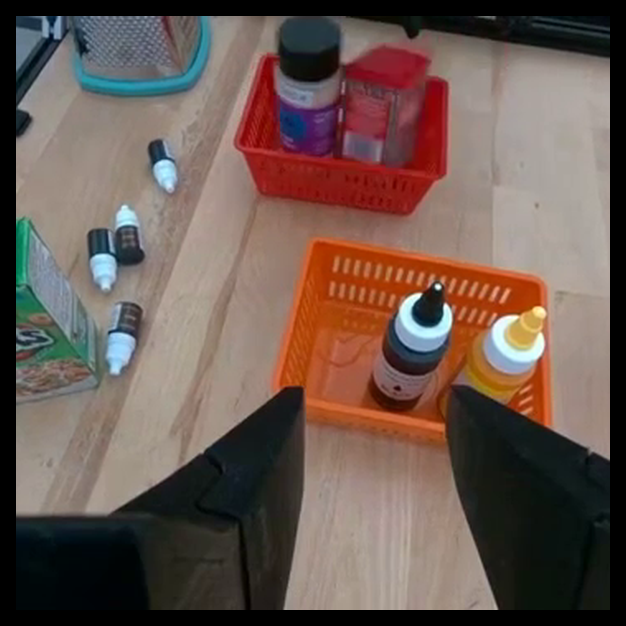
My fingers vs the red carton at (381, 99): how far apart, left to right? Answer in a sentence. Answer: Laterally, the red carton at (381, 99) lies away from the gripper tips by 0.030 m to the right.
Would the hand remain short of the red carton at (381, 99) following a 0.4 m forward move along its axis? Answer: no
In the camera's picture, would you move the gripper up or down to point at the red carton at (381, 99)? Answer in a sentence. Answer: The gripper, to aim squarely at the red carton at (381, 99), must move in the image up.
